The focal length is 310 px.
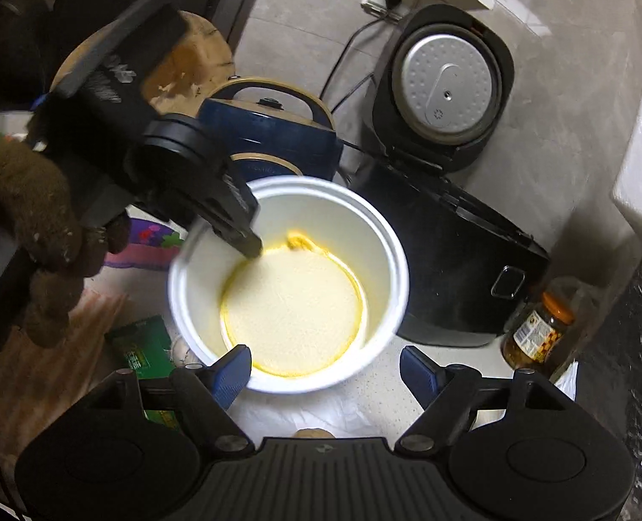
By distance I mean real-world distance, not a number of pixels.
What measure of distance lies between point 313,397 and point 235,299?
11.4 cm

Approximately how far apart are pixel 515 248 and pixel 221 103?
1.229ft

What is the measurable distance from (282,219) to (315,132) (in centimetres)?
19.3

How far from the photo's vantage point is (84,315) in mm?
223

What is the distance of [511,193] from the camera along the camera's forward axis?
1.776 feet

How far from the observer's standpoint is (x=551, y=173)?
45.3 cm

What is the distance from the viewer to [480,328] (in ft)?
1.16

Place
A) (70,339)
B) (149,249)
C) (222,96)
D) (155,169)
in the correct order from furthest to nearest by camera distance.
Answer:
(222,96) → (149,249) → (70,339) → (155,169)

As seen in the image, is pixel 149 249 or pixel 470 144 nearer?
pixel 149 249

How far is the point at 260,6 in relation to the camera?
43.0 cm

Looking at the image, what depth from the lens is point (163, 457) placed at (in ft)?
0.15

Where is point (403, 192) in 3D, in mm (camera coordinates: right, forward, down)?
(95, 349, -79)

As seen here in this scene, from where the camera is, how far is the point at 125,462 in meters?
0.04

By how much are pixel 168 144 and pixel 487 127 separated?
60.3cm

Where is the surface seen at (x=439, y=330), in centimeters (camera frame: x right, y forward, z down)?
(14.0, 35.2, 8.2)

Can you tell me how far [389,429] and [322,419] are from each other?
64 mm

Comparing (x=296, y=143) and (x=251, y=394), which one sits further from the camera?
(x=296, y=143)

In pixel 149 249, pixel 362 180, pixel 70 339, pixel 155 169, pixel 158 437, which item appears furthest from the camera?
pixel 362 180

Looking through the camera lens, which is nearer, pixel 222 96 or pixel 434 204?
pixel 434 204

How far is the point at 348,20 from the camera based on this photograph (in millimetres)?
463

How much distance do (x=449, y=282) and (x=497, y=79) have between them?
444mm

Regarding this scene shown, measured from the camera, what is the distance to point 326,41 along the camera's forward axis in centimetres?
48.2

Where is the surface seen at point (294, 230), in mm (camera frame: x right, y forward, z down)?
(-19, 229, -21)
